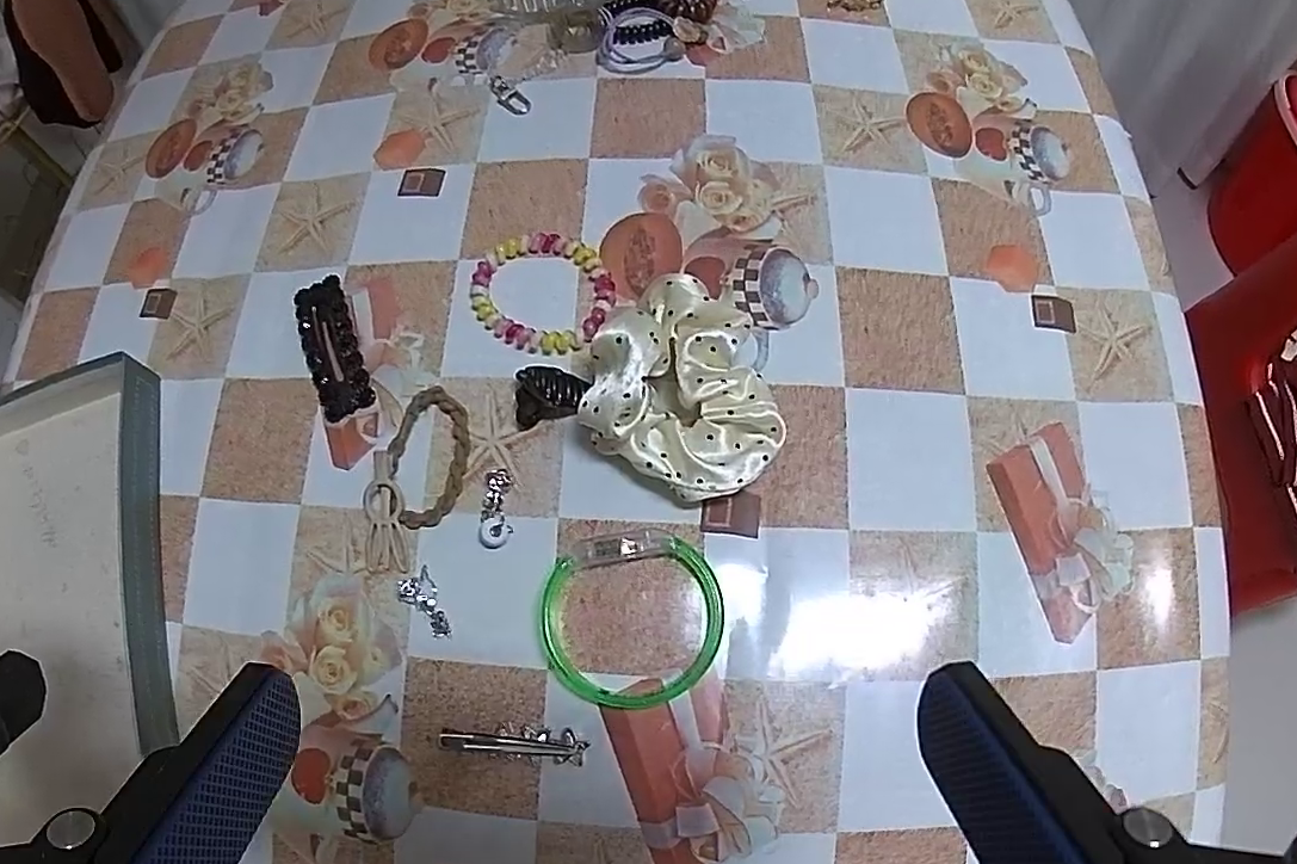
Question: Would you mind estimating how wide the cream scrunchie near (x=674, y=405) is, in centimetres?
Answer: About 9.1 centimetres

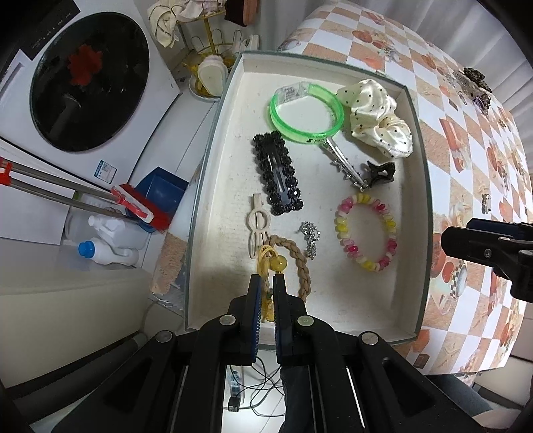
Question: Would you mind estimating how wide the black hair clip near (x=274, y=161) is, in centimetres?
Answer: About 2.9 centimetres

